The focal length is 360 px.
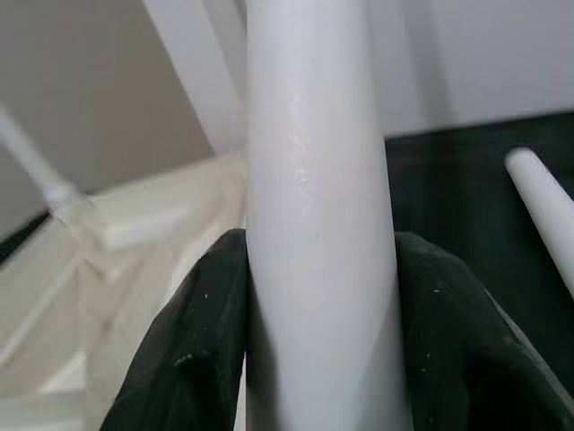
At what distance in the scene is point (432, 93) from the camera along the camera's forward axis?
372mm

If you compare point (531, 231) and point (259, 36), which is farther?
point (531, 231)

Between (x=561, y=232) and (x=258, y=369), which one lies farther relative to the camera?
(x=561, y=232)

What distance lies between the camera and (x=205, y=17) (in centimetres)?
38.3

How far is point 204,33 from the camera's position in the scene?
1.296ft

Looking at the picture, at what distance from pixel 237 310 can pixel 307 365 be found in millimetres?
17

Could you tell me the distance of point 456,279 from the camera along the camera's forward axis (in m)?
0.064

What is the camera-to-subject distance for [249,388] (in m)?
0.075

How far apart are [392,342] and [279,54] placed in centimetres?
6.6

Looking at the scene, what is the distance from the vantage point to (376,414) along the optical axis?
2.58 inches

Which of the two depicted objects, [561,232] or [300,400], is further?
[561,232]

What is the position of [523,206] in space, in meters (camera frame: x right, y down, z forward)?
(0.183, -0.004, 0.278)

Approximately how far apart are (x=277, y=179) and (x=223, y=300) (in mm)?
28

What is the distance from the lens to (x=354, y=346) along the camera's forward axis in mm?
67

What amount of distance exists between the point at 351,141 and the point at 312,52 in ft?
0.072

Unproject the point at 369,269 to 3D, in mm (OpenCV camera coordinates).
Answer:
(16, 11, 71)

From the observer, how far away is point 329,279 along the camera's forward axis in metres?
0.069

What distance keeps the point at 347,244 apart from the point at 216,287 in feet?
0.086

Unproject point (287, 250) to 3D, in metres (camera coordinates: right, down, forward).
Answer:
(0.000, 0.008, 0.072)

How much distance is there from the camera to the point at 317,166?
0.244 ft

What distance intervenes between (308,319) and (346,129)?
0.040m
